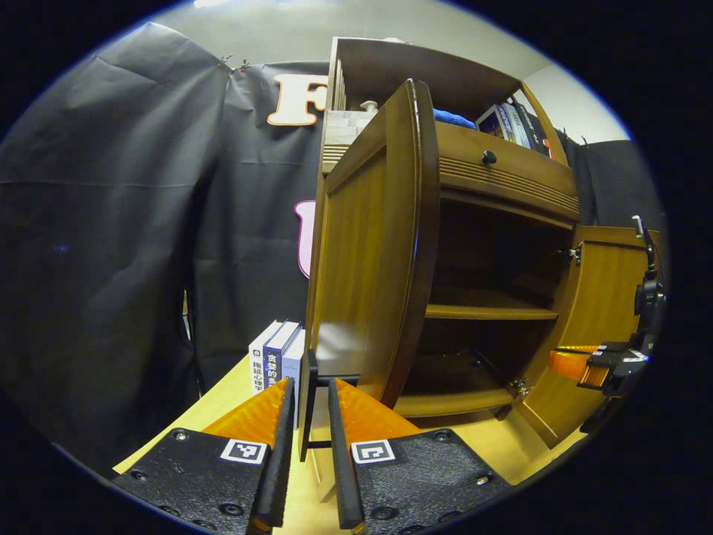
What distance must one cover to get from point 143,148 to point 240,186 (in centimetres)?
36.7

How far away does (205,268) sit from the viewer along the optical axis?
592 mm

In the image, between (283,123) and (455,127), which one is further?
(283,123)

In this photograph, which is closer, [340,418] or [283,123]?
[340,418]

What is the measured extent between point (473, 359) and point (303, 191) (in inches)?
34.63

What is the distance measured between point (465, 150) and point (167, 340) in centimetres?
85.8

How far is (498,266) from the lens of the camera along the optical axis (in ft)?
2.239

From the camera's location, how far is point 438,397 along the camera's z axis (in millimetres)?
513

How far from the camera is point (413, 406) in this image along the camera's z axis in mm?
479

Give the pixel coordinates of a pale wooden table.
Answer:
[508, 446]

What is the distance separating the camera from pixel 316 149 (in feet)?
2.353

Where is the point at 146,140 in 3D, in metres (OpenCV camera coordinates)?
(-0.448, -0.339, 0.296)

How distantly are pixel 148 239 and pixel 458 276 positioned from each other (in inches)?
33.48

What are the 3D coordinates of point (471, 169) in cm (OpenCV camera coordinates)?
(19.9, -18.1, 33.4)

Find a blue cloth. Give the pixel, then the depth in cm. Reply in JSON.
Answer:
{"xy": [452, 117], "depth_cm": 36.3}

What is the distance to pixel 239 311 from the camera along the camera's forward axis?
726 millimetres

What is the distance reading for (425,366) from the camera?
0.682 m

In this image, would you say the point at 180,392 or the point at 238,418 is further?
the point at 180,392

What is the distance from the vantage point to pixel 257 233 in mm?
715
